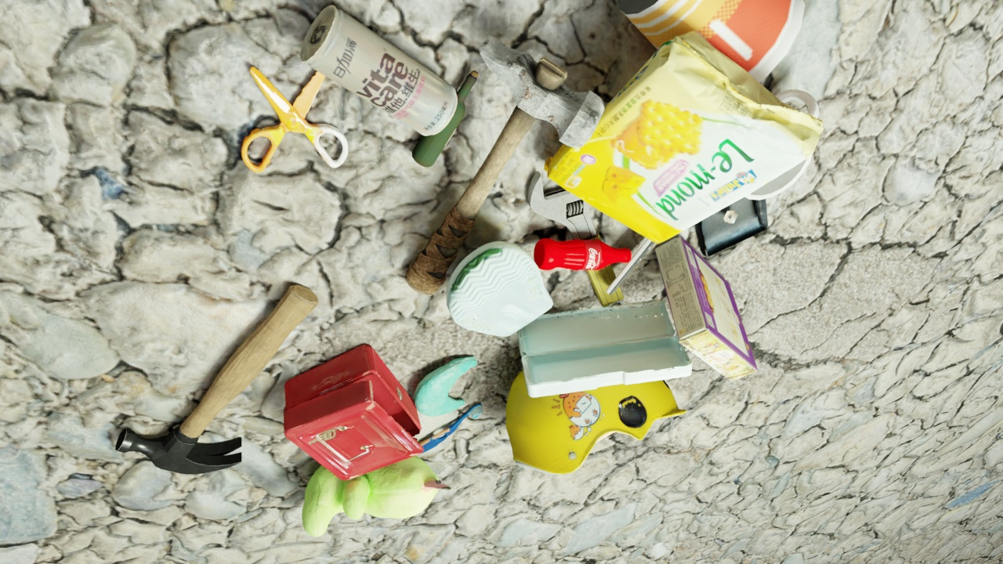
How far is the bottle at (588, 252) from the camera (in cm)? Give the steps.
Edges: (533, 254), (631, 254)
Actual size across the line of sight ≈ 11.4 cm
Size in pixels = 631 − 533 = 98 px
Focal length ≈ 720 px
Depth = focal length × actual size / size in pixels = 720 × 11.4 / 98 = 83.8 cm
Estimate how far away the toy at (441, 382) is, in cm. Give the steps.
Edges: (414, 400), (477, 364)
Actual size across the line of sight ≈ 9.7 cm
Size in pixels = √((477 − 414)² + (400 − 364)²) = 73 px
Depth = focal length × actual size / size in pixels = 720 × 9.7 / 73 = 95.7 cm
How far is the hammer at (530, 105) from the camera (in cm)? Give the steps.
Edges: (513, 49), (431, 294)
Actual size across the line of sight ≈ 25.8 cm
Size in pixels = √((513 − 431)² + (294 − 49)²) = 258 px
Depth = focal length × actual size / size in pixels = 720 × 25.8 / 258 = 72.0 cm
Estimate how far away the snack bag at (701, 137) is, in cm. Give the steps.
Edges: (613, 218), (754, 79)
Actual size across the line of sight ≈ 19.1 cm
Size in pixels = √((754 − 613)² + (218 − 79)²) = 198 px
Depth = focal length × actual size / size in pixels = 720 × 19.1 / 198 = 69.5 cm
